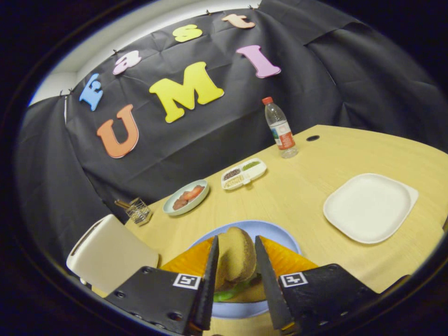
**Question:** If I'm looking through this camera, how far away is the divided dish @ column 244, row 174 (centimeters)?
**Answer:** 50.4 cm

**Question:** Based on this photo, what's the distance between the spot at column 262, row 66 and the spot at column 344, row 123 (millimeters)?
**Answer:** 659 mm

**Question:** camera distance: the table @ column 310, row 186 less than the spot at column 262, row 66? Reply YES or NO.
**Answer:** YES

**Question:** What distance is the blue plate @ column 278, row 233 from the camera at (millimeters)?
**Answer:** 196 mm

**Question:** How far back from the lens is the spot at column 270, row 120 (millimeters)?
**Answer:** 431 mm

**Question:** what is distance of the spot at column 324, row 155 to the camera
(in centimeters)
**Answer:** 38.5 cm

